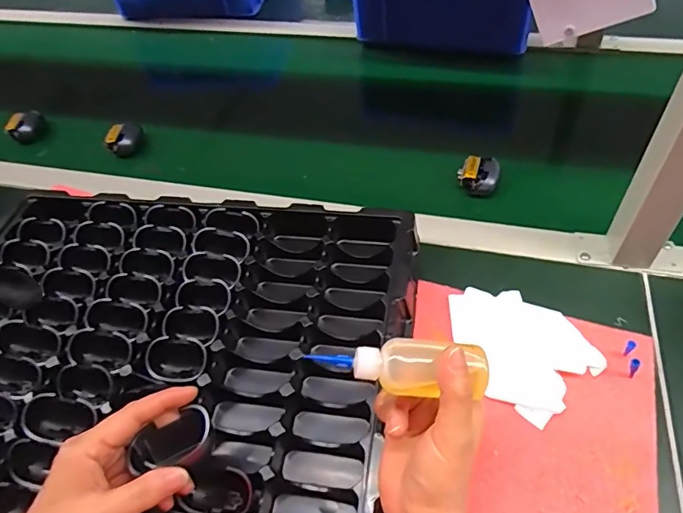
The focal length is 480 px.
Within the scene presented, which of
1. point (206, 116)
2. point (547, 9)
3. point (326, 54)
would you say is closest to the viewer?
point (547, 9)

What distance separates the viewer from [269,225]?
52.5 cm

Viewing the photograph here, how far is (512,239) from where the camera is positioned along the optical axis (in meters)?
0.512

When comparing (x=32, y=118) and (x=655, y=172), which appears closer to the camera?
(x=655, y=172)

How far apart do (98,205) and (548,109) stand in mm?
686

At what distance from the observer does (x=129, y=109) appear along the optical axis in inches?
40.63

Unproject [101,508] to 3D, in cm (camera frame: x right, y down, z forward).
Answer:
(-14.3, 14.9, 30.9)

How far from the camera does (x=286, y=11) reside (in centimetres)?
91.7

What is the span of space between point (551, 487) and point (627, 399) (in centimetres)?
9.7

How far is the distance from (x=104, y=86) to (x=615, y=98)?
3.100 ft

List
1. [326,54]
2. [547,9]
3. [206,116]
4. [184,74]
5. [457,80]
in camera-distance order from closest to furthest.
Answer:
[547,9] < [457,80] < [326,54] < [184,74] < [206,116]

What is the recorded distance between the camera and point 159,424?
1.173ft

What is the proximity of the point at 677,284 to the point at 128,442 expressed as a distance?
49.2 centimetres

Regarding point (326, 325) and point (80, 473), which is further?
point (326, 325)

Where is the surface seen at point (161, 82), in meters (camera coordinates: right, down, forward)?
(-0.362, -0.352, 0.960)

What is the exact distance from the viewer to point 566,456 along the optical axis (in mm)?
379

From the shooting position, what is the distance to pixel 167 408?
354 mm

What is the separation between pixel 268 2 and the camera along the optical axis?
910 millimetres

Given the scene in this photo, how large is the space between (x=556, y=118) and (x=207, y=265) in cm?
62.7

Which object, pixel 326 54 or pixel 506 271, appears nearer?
pixel 506 271

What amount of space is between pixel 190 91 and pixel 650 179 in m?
0.889

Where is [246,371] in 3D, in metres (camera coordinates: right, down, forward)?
(-0.085, 0.103, 0.454)

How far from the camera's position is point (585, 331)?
43.4 centimetres
